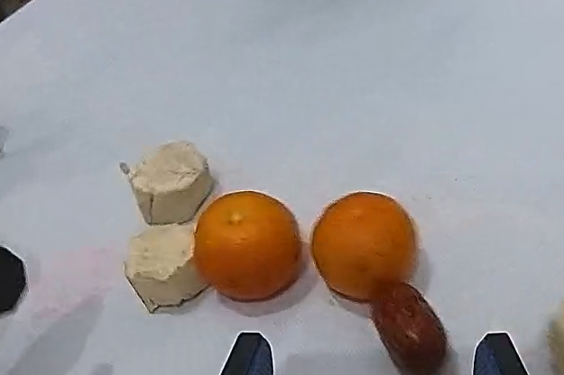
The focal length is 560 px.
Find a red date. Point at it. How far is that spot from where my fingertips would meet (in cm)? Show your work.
Where the fingertips would meet: at (367, 361), depth ≈ 12.9 cm
Red date: at (410, 324), depth ≈ 14.2 cm
Ahead = object depth − fingertip depth = 14.2 − 12.9 = 1.3 cm
Right of the fingertips ≈ 1.1 cm
Down from the fingertips ≈ -0.6 cm
Total distance = √(ahead² + right² + down²) = √(1.3² + 1.1² + (-0.6)²) = 1.8 cm
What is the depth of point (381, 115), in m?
0.23
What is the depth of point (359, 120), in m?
0.23
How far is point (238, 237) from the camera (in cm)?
15.9
